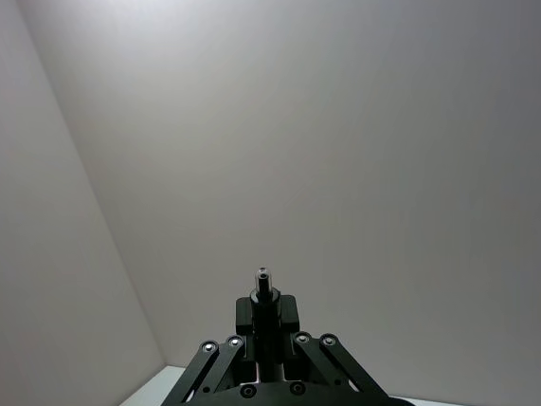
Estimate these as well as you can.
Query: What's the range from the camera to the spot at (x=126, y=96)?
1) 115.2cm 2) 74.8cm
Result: 2)
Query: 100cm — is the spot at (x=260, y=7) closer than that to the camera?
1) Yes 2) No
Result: 1)
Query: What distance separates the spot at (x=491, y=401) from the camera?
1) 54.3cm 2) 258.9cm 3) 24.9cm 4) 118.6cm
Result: 1)
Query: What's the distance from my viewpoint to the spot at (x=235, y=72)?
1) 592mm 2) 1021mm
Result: 1)
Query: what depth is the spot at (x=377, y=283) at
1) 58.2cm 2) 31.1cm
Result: 1)
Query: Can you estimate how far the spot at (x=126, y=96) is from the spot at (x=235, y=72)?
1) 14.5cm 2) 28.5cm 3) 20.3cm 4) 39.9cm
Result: 2)
